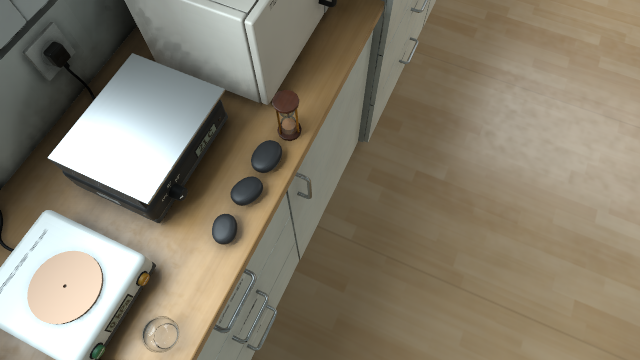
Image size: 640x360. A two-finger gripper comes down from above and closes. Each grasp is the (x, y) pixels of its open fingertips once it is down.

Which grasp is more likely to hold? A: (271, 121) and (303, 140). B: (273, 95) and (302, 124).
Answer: B

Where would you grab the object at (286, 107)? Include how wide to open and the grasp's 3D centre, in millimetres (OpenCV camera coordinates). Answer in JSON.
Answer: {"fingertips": [[268, 112], [304, 108]], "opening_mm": 71, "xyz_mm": [-65, -136, 871]}

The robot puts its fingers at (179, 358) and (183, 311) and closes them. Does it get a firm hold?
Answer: No

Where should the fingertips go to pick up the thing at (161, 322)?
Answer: [[152, 359], [172, 311]]

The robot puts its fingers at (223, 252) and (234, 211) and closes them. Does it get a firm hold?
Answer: Yes

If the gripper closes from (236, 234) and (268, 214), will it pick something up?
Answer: No

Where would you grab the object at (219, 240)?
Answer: [[208, 241], [242, 220]]

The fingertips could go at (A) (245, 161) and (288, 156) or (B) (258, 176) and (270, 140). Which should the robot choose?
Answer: A

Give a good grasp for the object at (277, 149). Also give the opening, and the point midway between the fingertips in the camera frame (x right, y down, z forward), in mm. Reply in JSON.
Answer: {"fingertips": [[246, 158], [288, 158]], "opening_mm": 86, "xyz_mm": [-108, -43, 909]}

